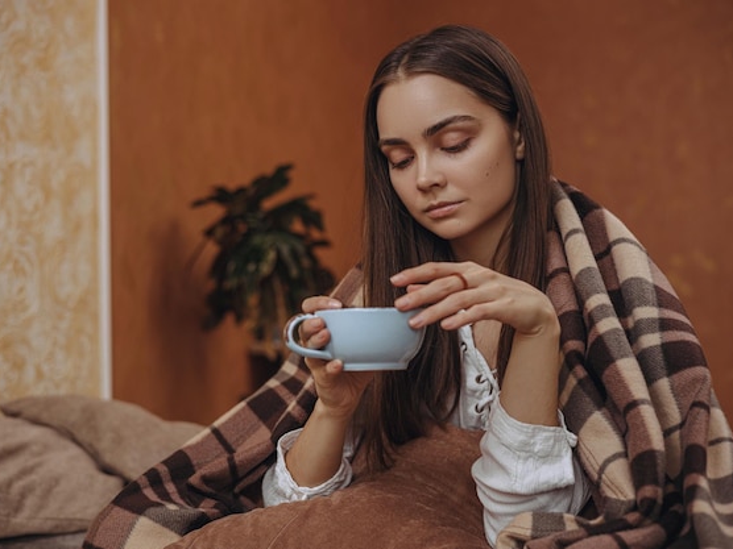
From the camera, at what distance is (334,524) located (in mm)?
1099

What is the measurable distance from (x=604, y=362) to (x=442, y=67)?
47 centimetres

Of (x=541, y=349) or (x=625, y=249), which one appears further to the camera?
(x=625, y=249)

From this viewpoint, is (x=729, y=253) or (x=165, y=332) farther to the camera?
(x=729, y=253)

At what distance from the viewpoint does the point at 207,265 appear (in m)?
3.95

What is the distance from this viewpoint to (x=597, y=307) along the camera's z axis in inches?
45.9

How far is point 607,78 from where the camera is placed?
15.6ft

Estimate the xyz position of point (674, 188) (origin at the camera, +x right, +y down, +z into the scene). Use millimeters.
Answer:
(1568, -436, 4559)

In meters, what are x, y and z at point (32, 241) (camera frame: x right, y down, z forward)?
(-1.01, -0.10, 2.69)

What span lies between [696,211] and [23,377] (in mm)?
3325

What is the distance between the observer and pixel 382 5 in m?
5.57

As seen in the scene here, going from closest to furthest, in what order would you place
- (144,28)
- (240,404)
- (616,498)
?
(616,498), (240,404), (144,28)

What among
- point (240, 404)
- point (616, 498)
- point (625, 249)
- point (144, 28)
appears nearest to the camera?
point (616, 498)

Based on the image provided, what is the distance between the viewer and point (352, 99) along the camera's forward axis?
537 cm

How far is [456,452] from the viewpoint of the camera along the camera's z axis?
4.21 feet

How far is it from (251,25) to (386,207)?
3.17 m

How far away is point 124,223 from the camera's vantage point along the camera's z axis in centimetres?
335

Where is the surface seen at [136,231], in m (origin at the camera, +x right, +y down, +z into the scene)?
(-0.89, -0.17, 3.44)

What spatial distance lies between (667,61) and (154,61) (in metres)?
2.60

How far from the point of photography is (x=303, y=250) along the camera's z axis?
3568 mm

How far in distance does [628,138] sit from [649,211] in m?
0.40

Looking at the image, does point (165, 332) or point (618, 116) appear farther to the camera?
point (618, 116)

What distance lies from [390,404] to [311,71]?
3822mm
